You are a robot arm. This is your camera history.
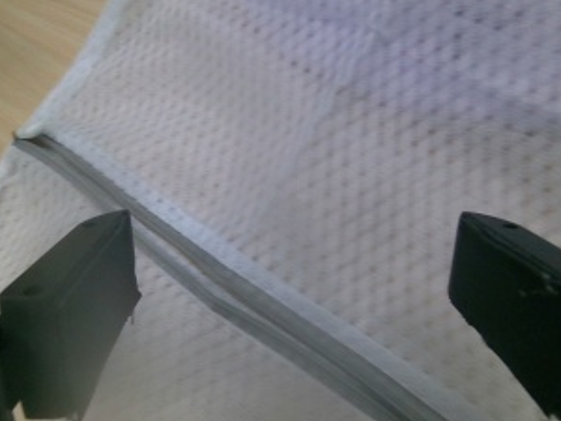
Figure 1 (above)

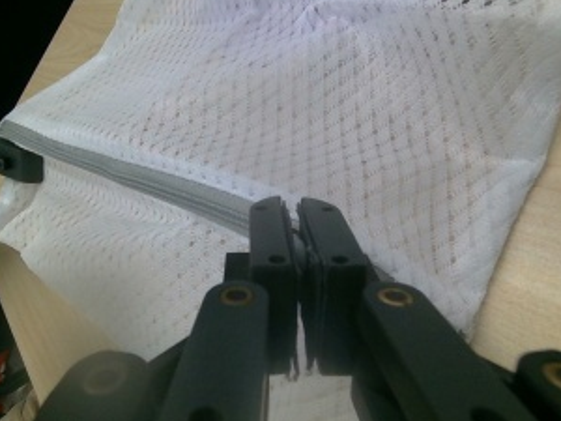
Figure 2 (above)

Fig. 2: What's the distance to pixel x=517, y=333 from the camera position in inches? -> 4.8
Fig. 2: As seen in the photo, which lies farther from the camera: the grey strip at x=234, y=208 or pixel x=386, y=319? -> grey strip at x=234, y=208
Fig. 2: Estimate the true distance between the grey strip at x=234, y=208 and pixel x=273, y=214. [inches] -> 2.3
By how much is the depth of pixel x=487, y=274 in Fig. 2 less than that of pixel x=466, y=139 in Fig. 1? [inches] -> 1.7
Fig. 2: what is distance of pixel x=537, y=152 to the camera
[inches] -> 5.1
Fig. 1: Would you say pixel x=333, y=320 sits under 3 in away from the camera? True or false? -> False.
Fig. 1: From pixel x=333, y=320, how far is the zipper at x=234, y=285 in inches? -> 1.6
